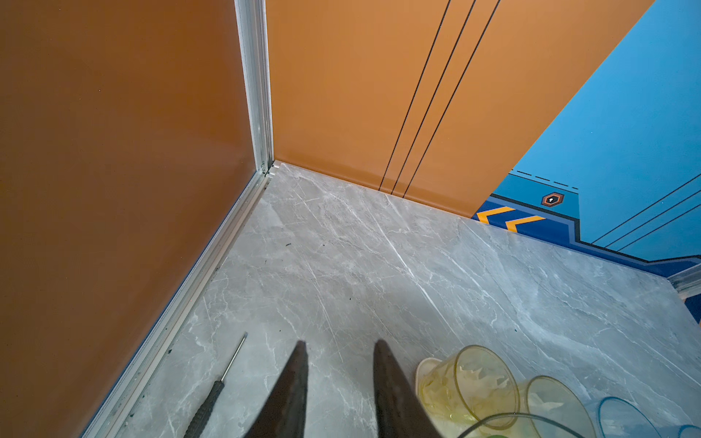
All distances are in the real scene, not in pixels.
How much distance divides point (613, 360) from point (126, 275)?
2.975 feet

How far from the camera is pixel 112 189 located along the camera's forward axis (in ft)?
1.003

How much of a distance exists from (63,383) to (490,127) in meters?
0.798

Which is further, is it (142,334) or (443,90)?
(443,90)

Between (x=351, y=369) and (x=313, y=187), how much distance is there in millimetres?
403

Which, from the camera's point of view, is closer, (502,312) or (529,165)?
(502,312)

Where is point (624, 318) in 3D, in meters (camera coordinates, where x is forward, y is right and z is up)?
(0.568, 0.653, -0.225)

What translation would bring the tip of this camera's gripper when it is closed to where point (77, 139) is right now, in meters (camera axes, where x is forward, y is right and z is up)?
(0.160, -0.273, 0.124)

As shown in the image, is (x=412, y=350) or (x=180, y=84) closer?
(x=180, y=84)

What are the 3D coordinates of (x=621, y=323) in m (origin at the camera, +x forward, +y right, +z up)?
(0.559, 0.636, -0.233)

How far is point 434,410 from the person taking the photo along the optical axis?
0.378m

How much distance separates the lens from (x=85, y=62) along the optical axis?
24.4 cm

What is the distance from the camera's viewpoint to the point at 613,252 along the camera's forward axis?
681 millimetres

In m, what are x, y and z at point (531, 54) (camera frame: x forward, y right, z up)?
(0.429, 0.332, 0.261)

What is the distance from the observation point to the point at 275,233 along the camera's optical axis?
551 millimetres

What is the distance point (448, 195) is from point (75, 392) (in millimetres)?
783

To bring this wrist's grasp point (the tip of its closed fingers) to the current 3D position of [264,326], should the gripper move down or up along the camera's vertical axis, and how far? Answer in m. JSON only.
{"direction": "down", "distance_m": 0.134}

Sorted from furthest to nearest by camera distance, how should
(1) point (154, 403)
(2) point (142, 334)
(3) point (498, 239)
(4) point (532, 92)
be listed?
(3) point (498, 239) → (4) point (532, 92) → (2) point (142, 334) → (1) point (154, 403)

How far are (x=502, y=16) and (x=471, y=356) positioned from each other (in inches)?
19.46

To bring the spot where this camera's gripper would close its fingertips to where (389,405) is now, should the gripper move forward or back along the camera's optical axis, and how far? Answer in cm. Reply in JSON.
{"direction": "back", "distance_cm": 2.8}

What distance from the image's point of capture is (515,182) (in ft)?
1.983

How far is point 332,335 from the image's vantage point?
17.51 inches

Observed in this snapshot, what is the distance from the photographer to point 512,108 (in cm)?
49.4

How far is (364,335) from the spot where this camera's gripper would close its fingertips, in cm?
39.4

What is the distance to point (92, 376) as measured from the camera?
1.137 feet

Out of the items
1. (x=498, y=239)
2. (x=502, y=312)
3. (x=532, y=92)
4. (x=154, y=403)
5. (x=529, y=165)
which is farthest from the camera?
(x=498, y=239)

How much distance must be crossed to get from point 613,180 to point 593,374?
15.20 inches
